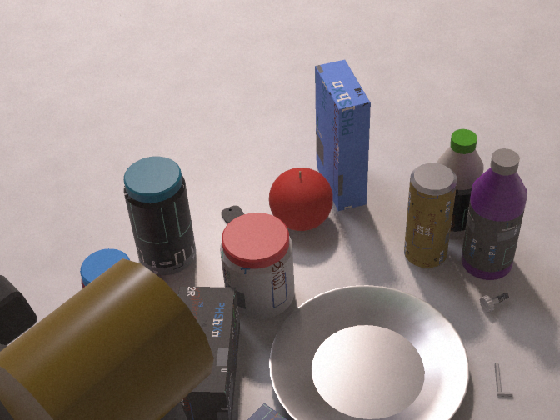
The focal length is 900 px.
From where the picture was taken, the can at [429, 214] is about 1.04 m away.
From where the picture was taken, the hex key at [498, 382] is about 0.99 m away.
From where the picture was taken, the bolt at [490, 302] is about 1.05 m away.
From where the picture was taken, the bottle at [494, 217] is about 1.02 m away.
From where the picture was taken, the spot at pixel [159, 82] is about 1.40 m away.
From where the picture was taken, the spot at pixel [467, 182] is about 1.08 m away.
